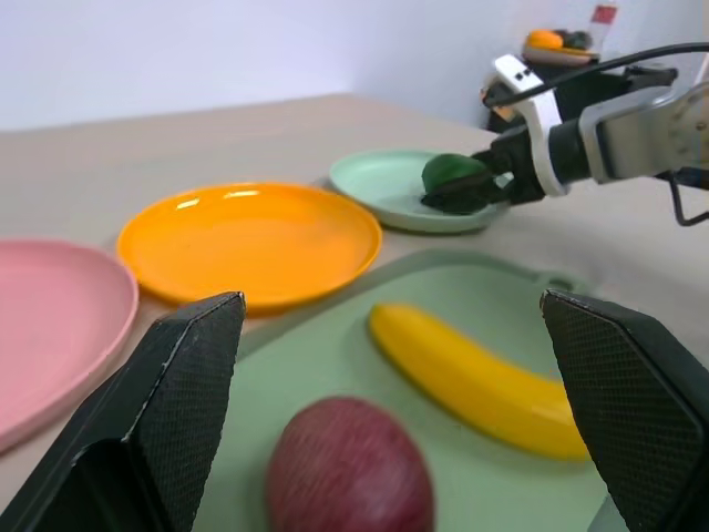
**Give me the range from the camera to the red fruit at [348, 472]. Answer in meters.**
About 0.130 m.

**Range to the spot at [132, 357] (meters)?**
About 0.069 m.

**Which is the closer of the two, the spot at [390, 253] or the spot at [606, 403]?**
The spot at [606, 403].

